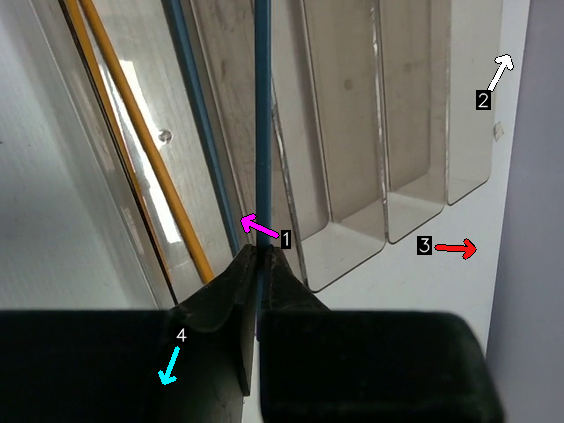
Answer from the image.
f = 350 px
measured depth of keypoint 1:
24.8 cm
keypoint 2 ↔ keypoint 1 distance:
41.1 cm
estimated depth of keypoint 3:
49.8 cm
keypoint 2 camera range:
42.6 cm
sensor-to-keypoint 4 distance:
4.1 cm
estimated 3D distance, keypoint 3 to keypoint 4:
54.8 cm
